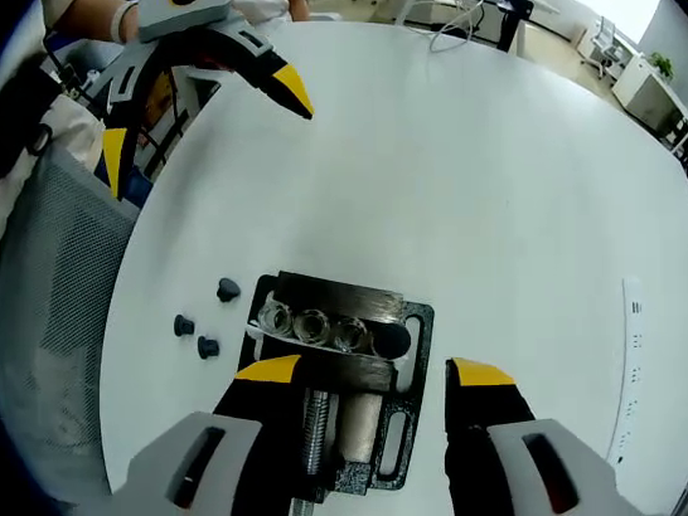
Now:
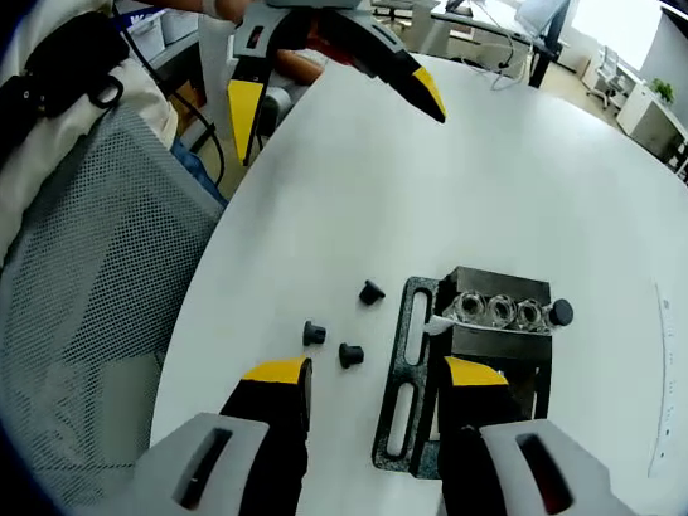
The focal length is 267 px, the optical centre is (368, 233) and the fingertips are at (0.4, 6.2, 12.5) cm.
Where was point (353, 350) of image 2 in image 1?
[207, 344]
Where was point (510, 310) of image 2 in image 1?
[327, 327]
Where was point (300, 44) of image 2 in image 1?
[188, 60]
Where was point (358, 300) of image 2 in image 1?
[218, 298]
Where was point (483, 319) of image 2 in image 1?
[291, 333]
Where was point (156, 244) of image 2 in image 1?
[93, 250]
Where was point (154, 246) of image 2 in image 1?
[91, 251]
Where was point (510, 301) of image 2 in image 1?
[325, 318]
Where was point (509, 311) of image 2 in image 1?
[325, 328]
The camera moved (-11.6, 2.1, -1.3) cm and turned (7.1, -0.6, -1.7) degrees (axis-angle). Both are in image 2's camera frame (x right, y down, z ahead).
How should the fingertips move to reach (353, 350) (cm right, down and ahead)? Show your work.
Match in image 1: (207, 344)
Lens distortion: too large to triangulate
Estimated depth ≈ 17.1 cm
Right of the camera ≈ -1.0 cm
Down from the camera ≈ 8.0 cm
From the fingertips = (right, down, depth) - fingertips = (-1.0, 8.0, 17.1) - (0.4, 6.2, 12.5) = (-1.4, 1.8, 4.6) cm
Is that point where the fingertips would close? no
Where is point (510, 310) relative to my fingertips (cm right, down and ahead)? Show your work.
Match in image 1: (327, 327)
Lens distortion: too large to triangulate
Estimated depth ≈ 14.8 cm
Right of the camera ≈ 9.1 cm
Down from the camera ≈ 4.9 cm
From the fingertips = (right, down, depth) - fingertips = (9.1, 4.9, 14.8) - (0.4, 6.2, 12.5) = (8.7, -1.3, 2.3) cm
Is that point where the fingertips would close? no
